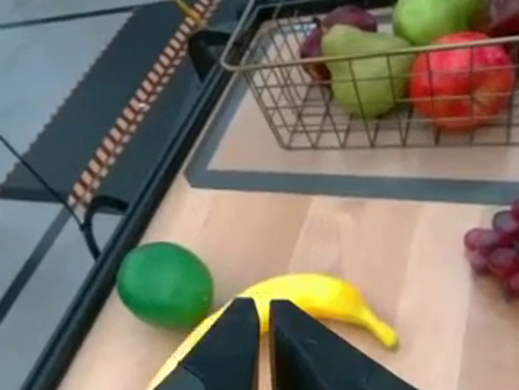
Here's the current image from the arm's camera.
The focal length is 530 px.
If the banana should be pushed away from the lime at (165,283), do the fingers go on its left or right side in the camera image?

left

Compared with the red apple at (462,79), does the lime have more room between it and the photo's bottom edge?

no

If you numbered the banana and the red apple from right to left, which would get number 1: the banana or the red apple?

the red apple

If someone who confuses left with right were asked to point at the object on the right here, which would they point at, the lime or the green pear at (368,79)?

the lime

From the camera's view, which of left or right makes the statement 'the green pear lies to the ___ of the red apple' untrue?

right

